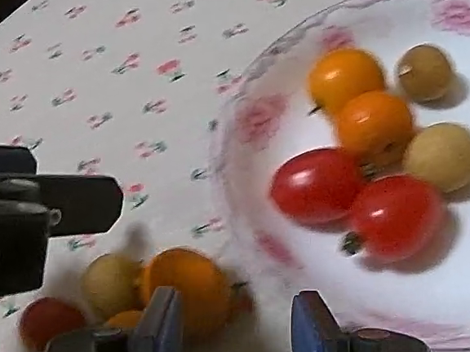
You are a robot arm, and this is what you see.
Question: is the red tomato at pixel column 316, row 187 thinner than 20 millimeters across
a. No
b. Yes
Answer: a.

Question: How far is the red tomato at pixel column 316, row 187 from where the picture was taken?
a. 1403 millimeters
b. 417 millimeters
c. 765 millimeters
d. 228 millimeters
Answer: d.

